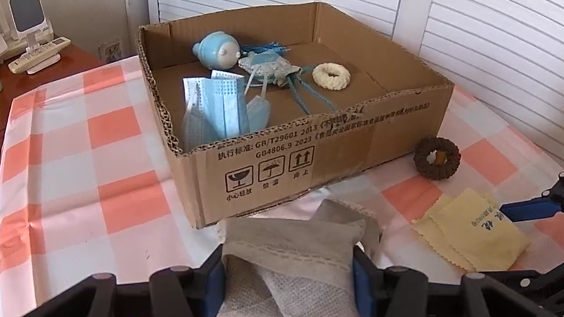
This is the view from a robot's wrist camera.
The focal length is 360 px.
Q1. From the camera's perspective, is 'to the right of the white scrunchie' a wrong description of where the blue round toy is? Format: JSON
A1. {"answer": "yes"}

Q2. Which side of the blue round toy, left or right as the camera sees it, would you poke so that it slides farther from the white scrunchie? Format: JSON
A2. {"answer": "right"}

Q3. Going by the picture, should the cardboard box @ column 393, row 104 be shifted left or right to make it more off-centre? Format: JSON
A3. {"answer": "right"}

